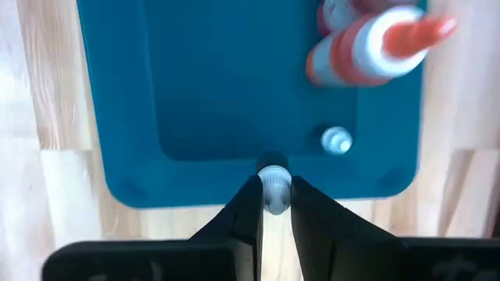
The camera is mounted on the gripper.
Operator: Suppose a lens blur is added that grows stronger with distance from the camera. Which of the small white-capped food coloring bottle located at x=273, y=187 or the loose small bottle located at x=337, y=140 would be less blurred?
A: the loose small bottle B: the small white-capped food coloring bottle
Robot: B
Operator: Would the lens need a longer focus distance for the small white-capped food coloring bottle located at x=273, y=187 than for the loose small bottle located at x=337, y=140?
A: no B: yes
Robot: A
